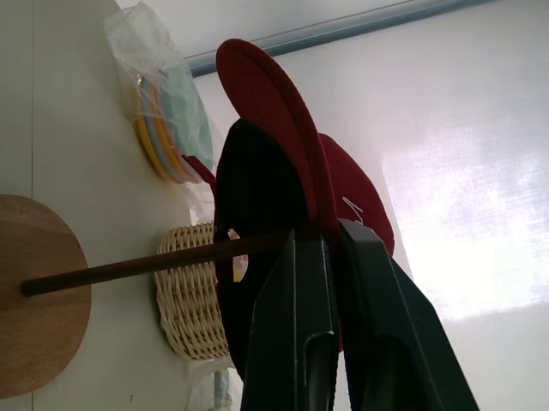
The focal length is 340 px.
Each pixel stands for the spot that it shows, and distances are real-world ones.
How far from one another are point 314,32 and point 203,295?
0.639 metres

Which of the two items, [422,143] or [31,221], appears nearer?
[31,221]

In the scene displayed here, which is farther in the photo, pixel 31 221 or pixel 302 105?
pixel 31 221

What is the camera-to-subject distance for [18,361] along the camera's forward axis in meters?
0.170

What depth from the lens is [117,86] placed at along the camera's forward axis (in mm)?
405

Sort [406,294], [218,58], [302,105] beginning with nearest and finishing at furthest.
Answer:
[406,294] → [302,105] → [218,58]

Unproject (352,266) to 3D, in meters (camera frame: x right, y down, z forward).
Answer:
(0.017, 0.013, 0.072)

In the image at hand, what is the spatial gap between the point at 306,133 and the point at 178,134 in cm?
36.4

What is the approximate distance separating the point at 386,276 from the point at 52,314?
202 millimetres

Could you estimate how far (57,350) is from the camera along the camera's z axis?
0.632 ft

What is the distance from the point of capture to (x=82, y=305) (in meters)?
0.219

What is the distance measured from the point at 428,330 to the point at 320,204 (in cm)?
4.0

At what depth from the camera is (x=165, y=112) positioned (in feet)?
1.373

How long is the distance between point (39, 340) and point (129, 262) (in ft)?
0.223

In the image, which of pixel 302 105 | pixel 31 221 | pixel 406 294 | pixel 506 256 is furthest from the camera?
pixel 506 256

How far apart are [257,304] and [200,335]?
29.8 cm

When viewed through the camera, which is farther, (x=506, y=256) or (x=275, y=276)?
(x=506, y=256)

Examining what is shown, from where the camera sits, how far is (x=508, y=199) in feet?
1.988

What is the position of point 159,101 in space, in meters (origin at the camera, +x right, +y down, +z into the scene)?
(-0.137, -0.128, 0.416)

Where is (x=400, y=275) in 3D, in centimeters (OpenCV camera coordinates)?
(2.7, 1.5, 7.0)

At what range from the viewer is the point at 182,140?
1.413 feet

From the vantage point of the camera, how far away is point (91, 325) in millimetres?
248

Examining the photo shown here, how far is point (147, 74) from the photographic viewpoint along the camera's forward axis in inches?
16.43
